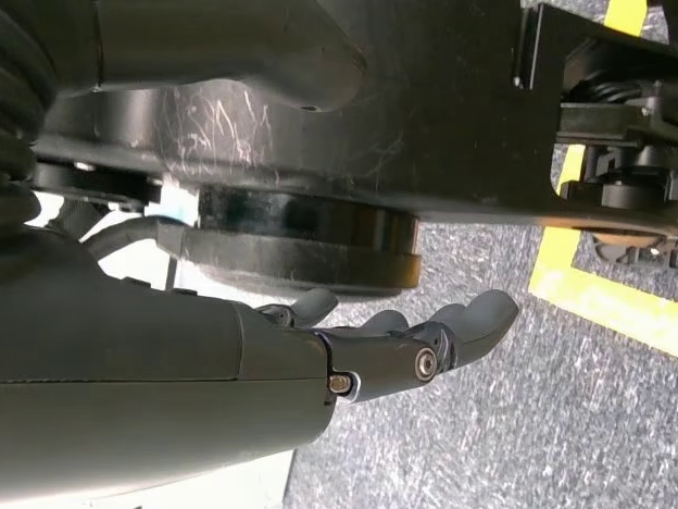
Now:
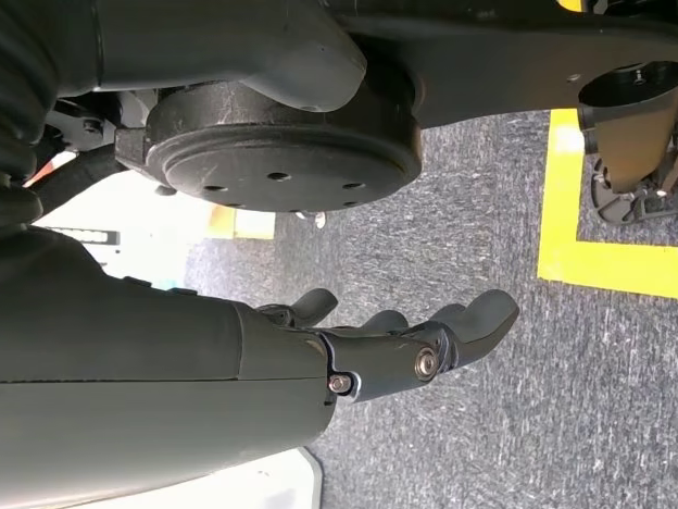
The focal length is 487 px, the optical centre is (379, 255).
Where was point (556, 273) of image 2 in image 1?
[546, 293]
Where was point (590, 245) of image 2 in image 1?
[582, 274]
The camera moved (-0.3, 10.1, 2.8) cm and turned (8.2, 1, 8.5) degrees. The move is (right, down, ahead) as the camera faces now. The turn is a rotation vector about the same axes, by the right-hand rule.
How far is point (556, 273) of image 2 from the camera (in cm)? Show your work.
In image 1: (546, 293)
Lens distortion: small
With the camera's turn undone = (546, 293) rotated by (-8.2, -1, -8.5) degrees = (548, 339)
Parallax in y = 339 − 273 = 66 px
Pixels from centre = 339 − 255 = 84 px
Depth = (focal length × move down − pixels from centre × move ahead) / parallax = (487 × 10.1 − 84 × 2.8) / 66 = (4918.7 − 235.2) / 66 = 4683.5 / 66 = 71.0 cm
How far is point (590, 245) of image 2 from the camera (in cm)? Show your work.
In image 1: (582, 274)
Lens distortion: small
With the camera's turn undone = (582, 274) rotated by (-8.2, -1, -8.5) degrees = (580, 314)
Parallax in y = 314 − 245 = 69 px
Pixels from centre = 314 − 255 = 59 px
Depth = (focal length × move down − pixels from centre × move ahead) / parallax = (487 × 10.1 − 59 × 2.8) / 69 = (4918.7 − 165.2) / 69 = 4753.5 / 69 = 68.9 cm
